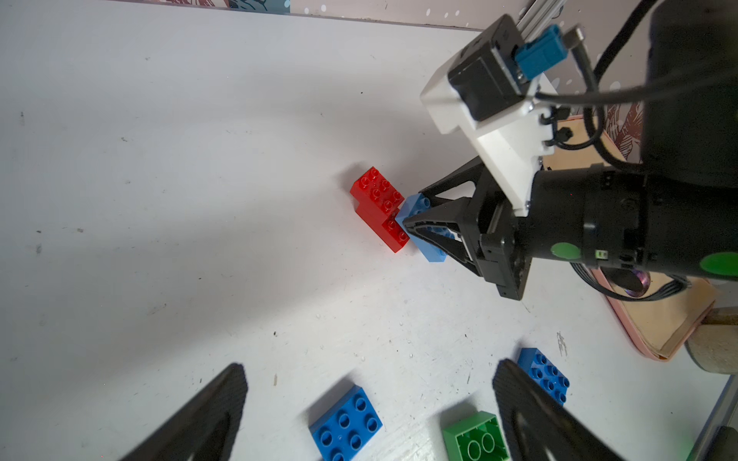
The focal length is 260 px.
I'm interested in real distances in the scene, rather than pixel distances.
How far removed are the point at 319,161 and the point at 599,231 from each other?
25.5 centimetres

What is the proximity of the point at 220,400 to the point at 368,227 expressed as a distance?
22.2 centimetres

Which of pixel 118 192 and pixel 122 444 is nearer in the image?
pixel 122 444

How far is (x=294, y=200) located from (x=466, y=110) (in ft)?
0.632

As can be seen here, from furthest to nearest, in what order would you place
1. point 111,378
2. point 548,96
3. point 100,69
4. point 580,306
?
point 580,306, point 100,69, point 111,378, point 548,96

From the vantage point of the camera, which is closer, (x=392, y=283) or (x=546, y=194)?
(x=546, y=194)

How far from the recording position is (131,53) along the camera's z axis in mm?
276

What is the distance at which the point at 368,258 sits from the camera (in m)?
0.278

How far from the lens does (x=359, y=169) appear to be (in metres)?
0.317

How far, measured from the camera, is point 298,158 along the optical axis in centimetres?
29.5

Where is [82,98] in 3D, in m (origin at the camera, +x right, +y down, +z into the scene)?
(-0.269, -0.112, 0.243)

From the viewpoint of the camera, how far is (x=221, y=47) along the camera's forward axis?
1.041 ft

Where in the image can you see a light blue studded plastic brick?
[429,251]

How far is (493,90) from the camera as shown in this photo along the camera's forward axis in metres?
0.122

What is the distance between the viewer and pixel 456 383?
0.259 meters

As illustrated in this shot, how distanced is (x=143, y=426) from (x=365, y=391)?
16.1 centimetres

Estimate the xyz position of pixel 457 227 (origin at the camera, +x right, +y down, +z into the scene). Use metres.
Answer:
(0.067, 0.001, 0.194)

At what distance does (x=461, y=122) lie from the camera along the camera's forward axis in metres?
0.138
